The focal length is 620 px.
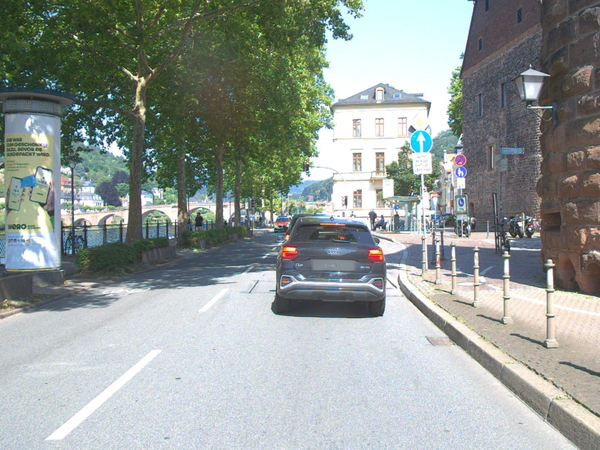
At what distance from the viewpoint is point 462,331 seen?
7.92m

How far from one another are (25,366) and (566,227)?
8813 millimetres

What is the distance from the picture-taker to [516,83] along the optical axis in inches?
439

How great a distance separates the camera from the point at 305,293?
9.41m

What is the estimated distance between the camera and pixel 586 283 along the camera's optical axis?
1036 centimetres

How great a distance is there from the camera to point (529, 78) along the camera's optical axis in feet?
35.7

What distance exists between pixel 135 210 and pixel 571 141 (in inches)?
671

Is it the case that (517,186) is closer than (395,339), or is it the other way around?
(395,339)

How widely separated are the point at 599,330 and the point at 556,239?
4.43 metres

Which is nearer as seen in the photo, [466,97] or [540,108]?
[540,108]

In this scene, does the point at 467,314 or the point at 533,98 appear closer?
the point at 467,314

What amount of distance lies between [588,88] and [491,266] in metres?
6.70

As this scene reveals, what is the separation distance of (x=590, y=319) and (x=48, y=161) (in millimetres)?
11990

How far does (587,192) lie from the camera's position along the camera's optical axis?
33.4 ft

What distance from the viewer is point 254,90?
33.8m

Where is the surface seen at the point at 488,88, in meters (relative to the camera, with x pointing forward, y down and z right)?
(53.06, -11.21, 16.25)

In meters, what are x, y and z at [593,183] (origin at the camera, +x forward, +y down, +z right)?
(9.95, -0.65, 4.78)

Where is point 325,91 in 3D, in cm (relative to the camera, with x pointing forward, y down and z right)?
(5357, -1094, 218)

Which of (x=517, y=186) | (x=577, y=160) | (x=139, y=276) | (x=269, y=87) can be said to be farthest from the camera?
(x=517, y=186)

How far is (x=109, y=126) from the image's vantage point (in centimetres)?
3068

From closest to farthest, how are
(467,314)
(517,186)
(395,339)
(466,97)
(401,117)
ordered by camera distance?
1. (395,339)
2. (467,314)
3. (517,186)
4. (466,97)
5. (401,117)

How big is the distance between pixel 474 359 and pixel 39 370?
188 inches

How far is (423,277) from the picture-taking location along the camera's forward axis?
13.7 metres
